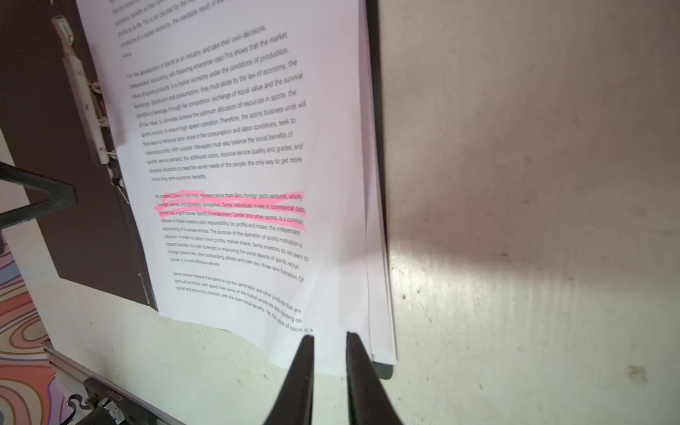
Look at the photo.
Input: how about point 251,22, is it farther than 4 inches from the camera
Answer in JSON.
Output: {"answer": true}
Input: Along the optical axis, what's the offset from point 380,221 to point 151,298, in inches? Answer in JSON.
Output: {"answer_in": 5}
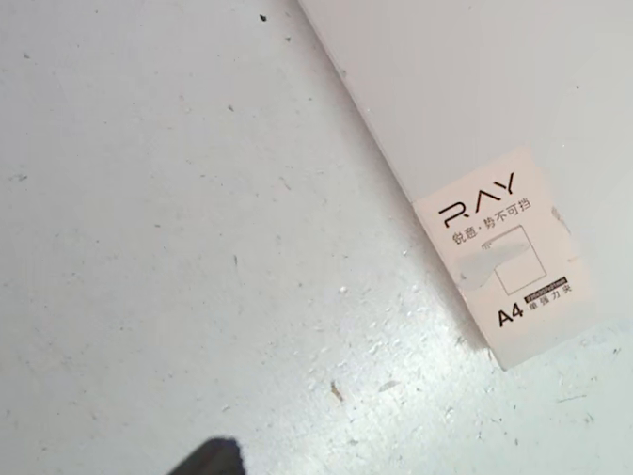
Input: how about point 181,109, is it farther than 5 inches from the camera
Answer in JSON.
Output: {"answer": true}
